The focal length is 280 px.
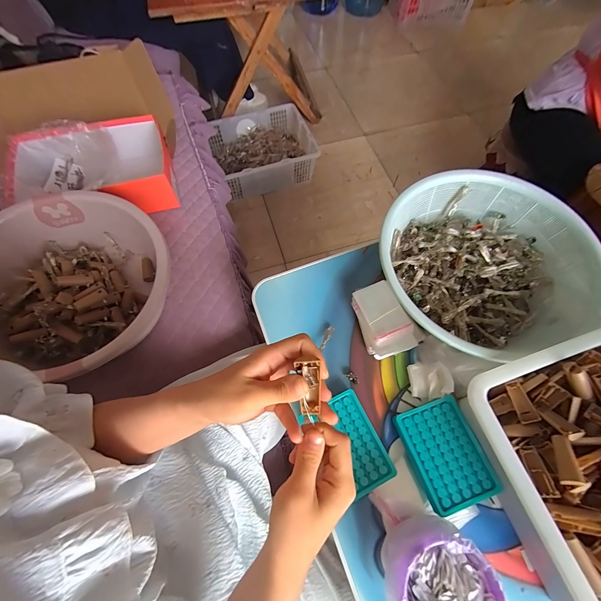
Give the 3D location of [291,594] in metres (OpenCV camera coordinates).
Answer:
(-0.007, 0.216, 0.205)

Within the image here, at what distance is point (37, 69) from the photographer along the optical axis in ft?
2.21

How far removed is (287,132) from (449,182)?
975mm

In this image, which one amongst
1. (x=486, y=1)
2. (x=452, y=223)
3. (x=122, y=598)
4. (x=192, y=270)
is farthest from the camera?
(x=486, y=1)

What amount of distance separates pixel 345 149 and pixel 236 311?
3.479ft

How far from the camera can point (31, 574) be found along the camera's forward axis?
6.58 inches

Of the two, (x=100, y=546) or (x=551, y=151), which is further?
(x=551, y=151)

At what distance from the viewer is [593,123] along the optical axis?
80.1 centimetres

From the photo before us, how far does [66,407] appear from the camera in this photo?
284mm

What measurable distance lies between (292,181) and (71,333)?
3.279ft

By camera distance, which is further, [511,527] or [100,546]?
[511,527]

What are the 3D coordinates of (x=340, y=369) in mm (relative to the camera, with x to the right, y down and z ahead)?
(66, 115, 464)

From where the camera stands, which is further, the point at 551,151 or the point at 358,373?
the point at 551,151

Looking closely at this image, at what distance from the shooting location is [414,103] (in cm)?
146.5

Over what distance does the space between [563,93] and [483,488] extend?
107.3 centimetres

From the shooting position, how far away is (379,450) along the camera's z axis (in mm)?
409

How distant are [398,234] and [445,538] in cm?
41.8

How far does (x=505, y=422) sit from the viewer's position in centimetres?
36.1

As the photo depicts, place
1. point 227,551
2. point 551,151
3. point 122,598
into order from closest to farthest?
point 122,598 → point 227,551 → point 551,151

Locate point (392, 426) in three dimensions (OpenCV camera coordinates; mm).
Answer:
(143, 197, 436)

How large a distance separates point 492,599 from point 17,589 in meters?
0.42

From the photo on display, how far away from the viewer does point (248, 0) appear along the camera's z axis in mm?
806

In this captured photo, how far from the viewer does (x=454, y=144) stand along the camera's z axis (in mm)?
1333
